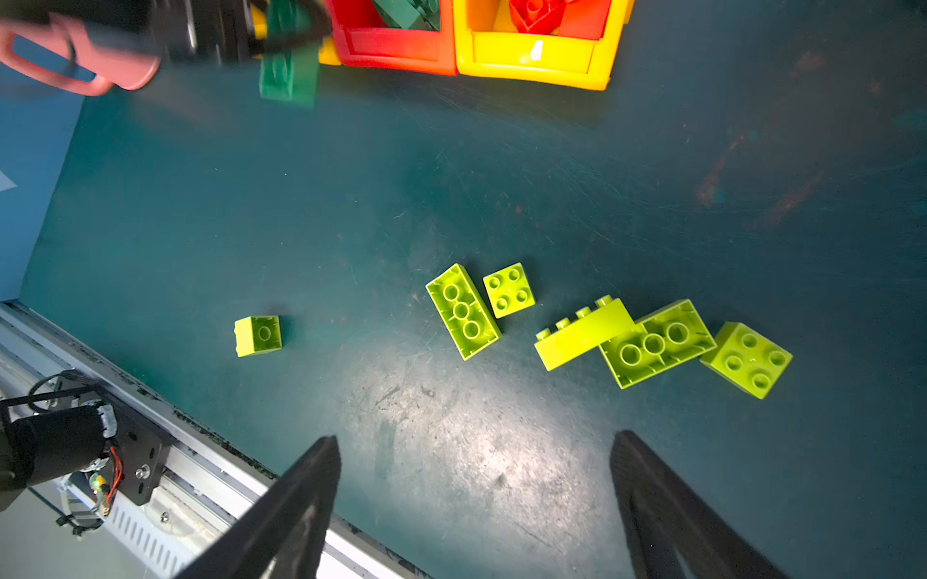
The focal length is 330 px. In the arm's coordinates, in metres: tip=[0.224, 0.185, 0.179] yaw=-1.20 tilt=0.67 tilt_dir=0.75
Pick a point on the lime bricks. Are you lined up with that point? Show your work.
Lime bricks: pixel (463, 310)
Spot straight below the gripper: (528, 384)
Gap right in the image ≈ -0.050 m
Gap up in the image ≈ 0.054 m
Image right, in the arm's axes = (cos(yaw), sin(yaw)) = (cos(-1.20), sin(-1.20)) = (0.362, -0.932)
Image up, in the arm's axes = (-sin(yaw), cos(yaw)) = (0.932, 0.362)
Move = gap right · image right + gap up · image up = -0.050 · (0.362, -0.932) + 0.054 · (0.932, 0.362) = (0.032, 0.066) m
Goal = tip + move = (0.224, 0.185) + (0.032, 0.066) = (0.256, 0.251) m
Length of the move = √(0.032² + 0.066²) = 0.073 m
Lined up (within 0.02 m)? 0.073 ≥ 0.02, so no
